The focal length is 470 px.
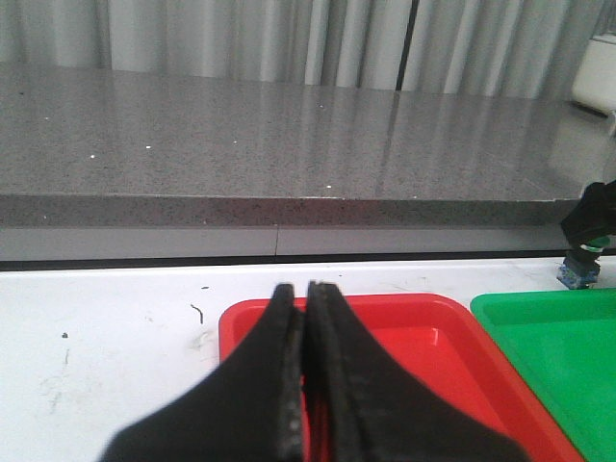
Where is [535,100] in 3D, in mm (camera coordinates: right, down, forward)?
(604, -291, 1268)

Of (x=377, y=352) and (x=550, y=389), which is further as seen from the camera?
(x=550, y=389)

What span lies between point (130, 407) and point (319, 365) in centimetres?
35.8

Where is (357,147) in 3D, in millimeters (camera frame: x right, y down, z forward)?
(78, -99, 752)

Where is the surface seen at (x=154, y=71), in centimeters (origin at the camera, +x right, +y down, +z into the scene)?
(-35.2, -31.5, 108.3)

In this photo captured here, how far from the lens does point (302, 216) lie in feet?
1.882

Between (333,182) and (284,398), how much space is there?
55.1cm

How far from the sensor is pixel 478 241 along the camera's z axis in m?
0.664

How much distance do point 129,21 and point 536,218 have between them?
0.881m

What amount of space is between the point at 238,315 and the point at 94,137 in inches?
14.72

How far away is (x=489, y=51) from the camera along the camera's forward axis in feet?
3.995

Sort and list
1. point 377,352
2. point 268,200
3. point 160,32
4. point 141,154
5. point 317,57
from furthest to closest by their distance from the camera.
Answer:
point 317,57 > point 160,32 > point 141,154 > point 268,200 > point 377,352

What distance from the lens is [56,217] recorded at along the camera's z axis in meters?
0.515

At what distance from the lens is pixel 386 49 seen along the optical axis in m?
1.146

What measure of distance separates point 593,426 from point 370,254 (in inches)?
12.07

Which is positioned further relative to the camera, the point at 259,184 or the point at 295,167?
the point at 295,167

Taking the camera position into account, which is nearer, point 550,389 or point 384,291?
point 550,389

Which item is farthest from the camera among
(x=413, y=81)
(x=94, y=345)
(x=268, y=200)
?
(x=413, y=81)

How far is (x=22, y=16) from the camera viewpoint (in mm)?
995

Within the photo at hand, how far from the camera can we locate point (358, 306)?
0.491 metres

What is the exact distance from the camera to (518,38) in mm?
1220

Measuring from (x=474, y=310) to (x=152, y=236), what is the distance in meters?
0.372

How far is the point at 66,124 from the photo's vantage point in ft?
2.312
